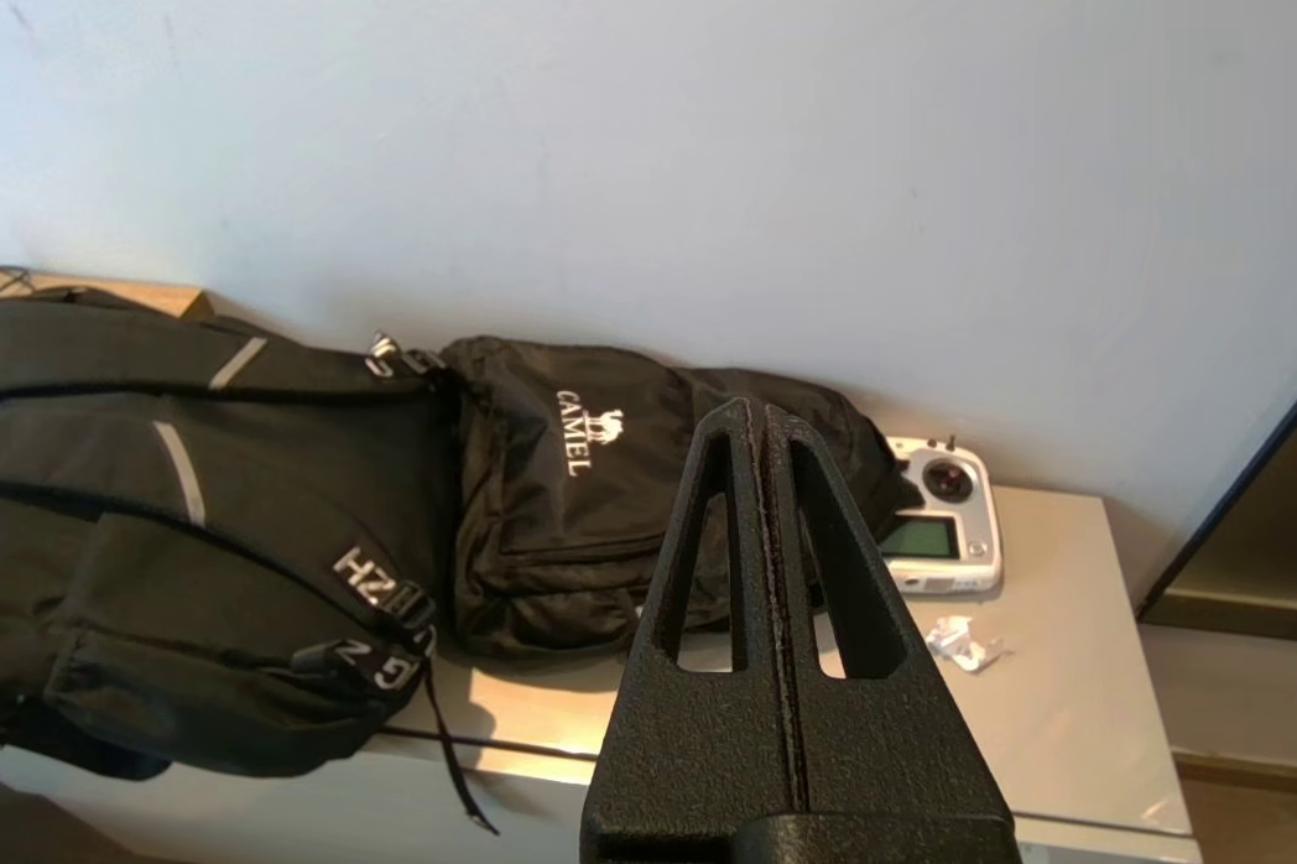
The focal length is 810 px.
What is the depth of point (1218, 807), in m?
1.19
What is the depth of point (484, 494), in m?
0.67
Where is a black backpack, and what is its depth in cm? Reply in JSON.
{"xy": [180, 478], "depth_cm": 48.3}
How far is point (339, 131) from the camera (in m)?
0.62
